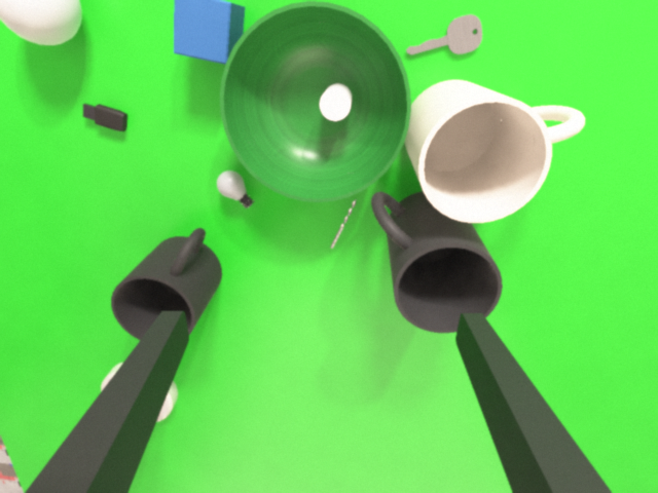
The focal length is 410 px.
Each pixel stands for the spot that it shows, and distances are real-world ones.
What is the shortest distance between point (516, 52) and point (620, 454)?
507 millimetres

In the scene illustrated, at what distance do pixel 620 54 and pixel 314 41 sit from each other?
240 millimetres

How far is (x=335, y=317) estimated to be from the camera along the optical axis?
1.488ft

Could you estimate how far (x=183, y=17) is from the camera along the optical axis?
295mm

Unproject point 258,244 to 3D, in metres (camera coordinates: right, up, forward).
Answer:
(-0.072, 0.002, 0.420)

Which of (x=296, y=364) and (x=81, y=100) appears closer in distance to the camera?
(x=81, y=100)

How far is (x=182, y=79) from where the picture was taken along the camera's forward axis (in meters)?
0.353

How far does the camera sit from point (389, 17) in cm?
32.1

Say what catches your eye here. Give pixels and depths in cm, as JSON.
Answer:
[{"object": "bulb", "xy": [233, 188], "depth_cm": 37.0}, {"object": "key", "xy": [455, 37], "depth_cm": 32.0}, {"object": "block", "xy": [207, 29], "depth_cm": 29.7}, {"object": "bowl", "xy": [290, 92], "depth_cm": 34.7}, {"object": "cylinder", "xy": [335, 102], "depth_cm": 31.1}, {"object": "mug", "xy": [437, 271], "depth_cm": 39.1}]

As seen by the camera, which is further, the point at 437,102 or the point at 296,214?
the point at 296,214

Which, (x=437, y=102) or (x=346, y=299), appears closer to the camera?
(x=437, y=102)

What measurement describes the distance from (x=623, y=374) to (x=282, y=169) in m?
0.439

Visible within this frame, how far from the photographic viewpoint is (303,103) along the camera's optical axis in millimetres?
350

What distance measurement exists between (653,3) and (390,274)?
0.985ft

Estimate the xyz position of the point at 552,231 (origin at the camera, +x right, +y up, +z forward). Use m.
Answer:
(0.213, 0.014, 0.390)

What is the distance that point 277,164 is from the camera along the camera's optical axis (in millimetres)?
352

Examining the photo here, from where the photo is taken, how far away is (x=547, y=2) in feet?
1.012

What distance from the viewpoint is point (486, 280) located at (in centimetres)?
31.9
